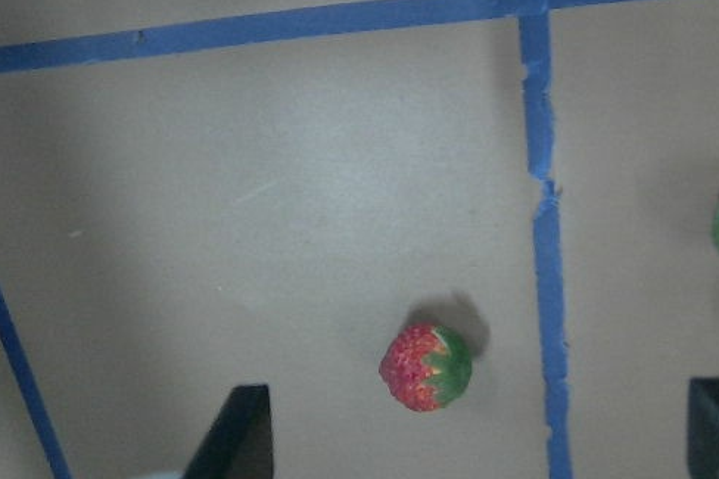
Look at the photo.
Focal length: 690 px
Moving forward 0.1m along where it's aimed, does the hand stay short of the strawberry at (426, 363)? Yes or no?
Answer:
no
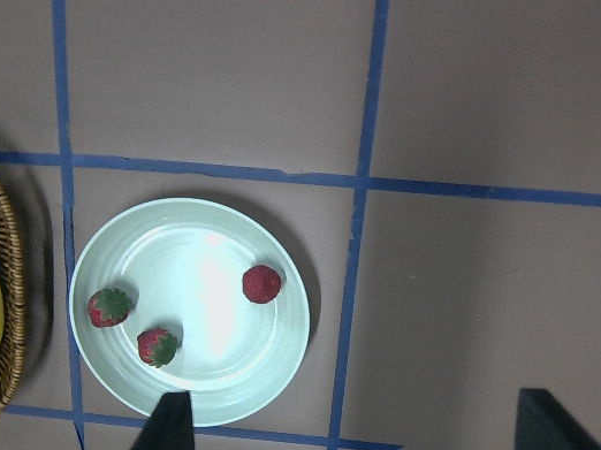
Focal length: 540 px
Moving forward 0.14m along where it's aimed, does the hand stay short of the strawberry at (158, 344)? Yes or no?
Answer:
yes
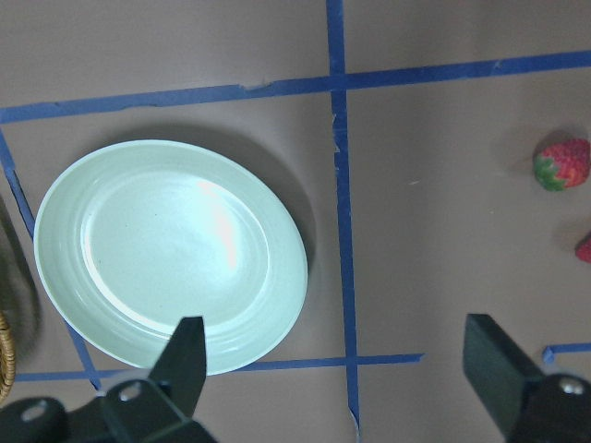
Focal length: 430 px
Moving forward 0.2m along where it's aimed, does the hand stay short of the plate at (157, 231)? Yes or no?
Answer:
no
